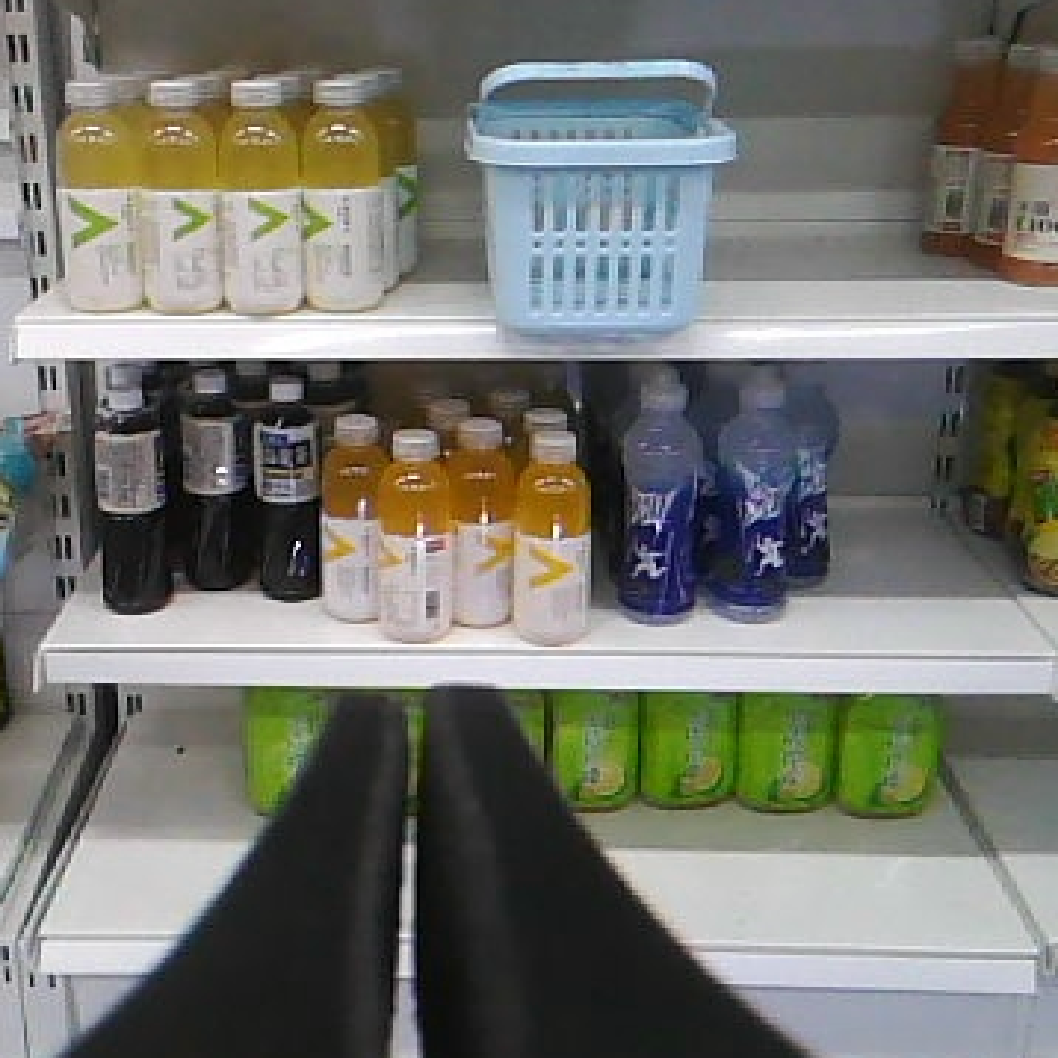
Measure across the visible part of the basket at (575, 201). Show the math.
True size ≈ 16.7 cm
Opposite edges: (484, 204), (712, 198)
Size in the image = √((712 − 484)² + (204 − 198)²) = 228 px
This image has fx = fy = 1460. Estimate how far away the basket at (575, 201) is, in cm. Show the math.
Depth = focal length × true size ÷ size in the image = 1460 × 16.7 ÷ 228 = 106.9 cm
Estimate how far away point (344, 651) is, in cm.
126.5
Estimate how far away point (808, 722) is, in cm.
142.4
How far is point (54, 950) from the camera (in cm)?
129.5
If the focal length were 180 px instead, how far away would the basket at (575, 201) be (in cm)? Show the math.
Depth = focal length × true size ÷ size in the image = 180 × 16.7 ÷ 228 = 13.2 cm
